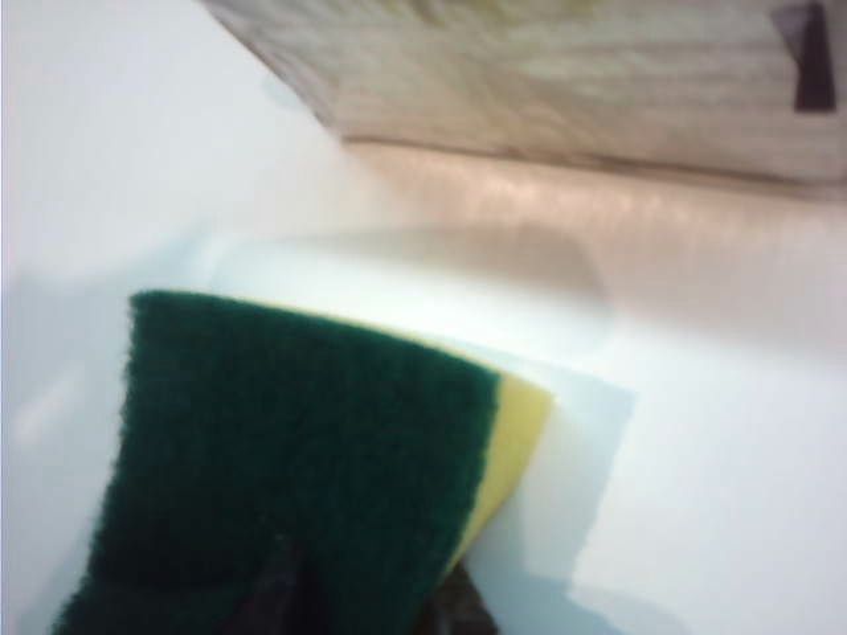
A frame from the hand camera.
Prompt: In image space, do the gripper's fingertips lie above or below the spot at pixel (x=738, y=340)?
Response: Below

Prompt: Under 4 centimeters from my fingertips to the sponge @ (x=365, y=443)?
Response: Yes

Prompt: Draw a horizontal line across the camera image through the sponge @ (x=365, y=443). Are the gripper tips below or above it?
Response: Below

